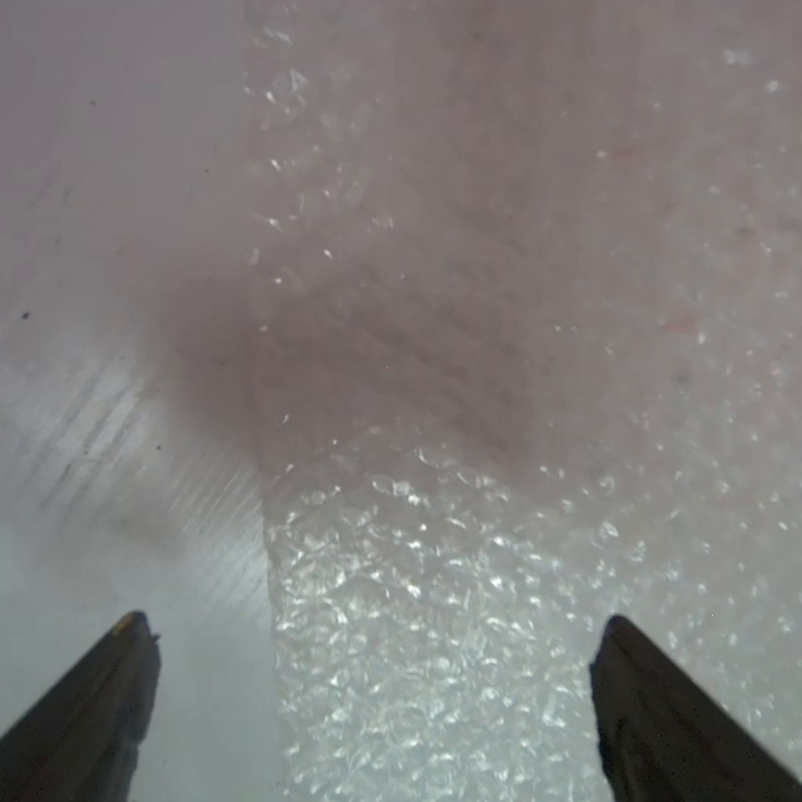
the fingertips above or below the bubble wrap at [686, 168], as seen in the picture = below
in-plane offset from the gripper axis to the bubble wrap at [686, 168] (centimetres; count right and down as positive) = 6.5, -7.0
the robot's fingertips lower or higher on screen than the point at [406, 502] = lower
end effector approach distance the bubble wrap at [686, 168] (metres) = 0.048
